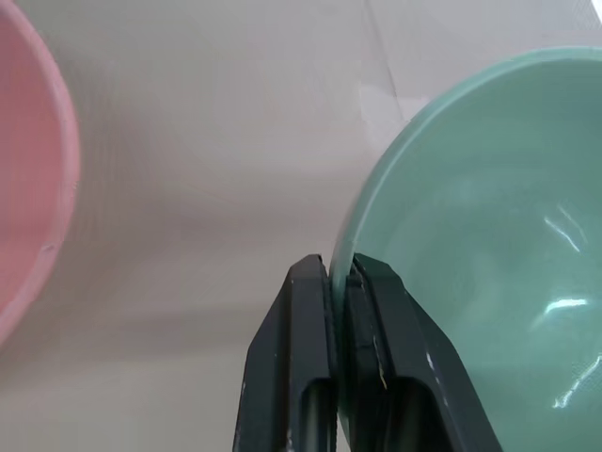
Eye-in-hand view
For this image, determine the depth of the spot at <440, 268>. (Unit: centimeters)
That's 12.1 centimeters.

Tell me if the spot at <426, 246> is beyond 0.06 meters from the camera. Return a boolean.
True

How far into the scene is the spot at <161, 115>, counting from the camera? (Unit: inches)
The camera is 6.9 inches from the spot at <161, 115>.

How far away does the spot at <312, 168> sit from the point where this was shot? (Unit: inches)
Maybe 8.1 inches.

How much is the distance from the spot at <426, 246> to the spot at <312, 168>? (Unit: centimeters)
Roughly 9.9 centimeters in a straight line.

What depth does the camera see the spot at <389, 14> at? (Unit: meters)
I'd say 0.277 meters.

